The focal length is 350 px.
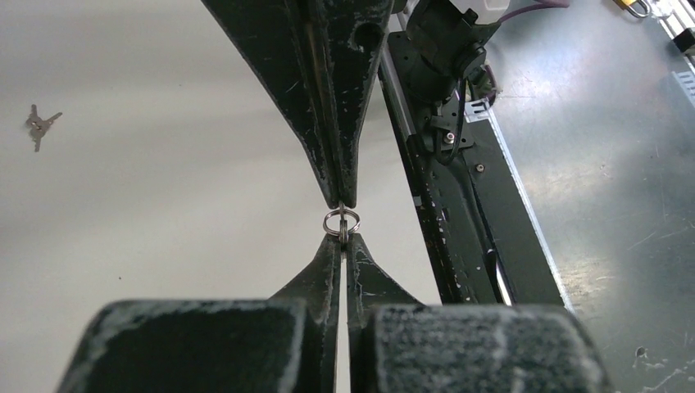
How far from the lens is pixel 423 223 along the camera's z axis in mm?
440

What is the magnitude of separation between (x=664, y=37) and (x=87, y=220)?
2.936 ft

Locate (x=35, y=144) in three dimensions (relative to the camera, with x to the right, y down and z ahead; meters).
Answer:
(-0.366, -0.061, 0.405)

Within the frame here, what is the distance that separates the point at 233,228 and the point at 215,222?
0.85 inches

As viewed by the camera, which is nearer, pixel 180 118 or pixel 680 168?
pixel 180 118

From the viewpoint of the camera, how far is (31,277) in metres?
0.36

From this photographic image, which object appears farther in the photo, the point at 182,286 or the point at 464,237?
the point at 464,237

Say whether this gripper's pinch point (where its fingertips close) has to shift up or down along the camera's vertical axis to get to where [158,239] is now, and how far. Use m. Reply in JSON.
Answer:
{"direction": "down", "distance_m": 0.029}

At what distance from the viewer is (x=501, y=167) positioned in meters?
0.46

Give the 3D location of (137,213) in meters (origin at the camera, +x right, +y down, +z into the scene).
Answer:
(-0.238, 0.018, 0.392)

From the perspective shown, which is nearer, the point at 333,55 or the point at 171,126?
the point at 333,55

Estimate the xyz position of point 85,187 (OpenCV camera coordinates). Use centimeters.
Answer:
(-30.0, -1.2, 39.5)

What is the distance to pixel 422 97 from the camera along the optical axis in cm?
46.9

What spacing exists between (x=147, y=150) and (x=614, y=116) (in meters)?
0.65

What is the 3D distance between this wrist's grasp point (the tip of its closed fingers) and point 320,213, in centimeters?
27.0

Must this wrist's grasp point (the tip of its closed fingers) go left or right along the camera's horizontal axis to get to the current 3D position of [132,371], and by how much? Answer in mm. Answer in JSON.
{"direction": "left", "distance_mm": 17}

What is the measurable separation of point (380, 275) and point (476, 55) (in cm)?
34.6

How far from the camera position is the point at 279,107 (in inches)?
4.35

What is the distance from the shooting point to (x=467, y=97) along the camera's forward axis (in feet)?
1.65

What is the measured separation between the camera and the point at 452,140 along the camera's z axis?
0.45 m

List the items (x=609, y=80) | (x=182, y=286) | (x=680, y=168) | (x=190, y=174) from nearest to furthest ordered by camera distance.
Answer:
(x=182, y=286)
(x=190, y=174)
(x=680, y=168)
(x=609, y=80)

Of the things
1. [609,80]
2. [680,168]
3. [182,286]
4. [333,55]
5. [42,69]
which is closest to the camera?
[333,55]

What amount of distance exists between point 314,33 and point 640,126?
0.61m

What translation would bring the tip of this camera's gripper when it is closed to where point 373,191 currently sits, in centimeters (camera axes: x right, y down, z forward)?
(3.1, -2.4, 28.5)

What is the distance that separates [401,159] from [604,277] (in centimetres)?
28.7

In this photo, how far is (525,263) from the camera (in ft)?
1.37

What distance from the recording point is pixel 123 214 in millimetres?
389
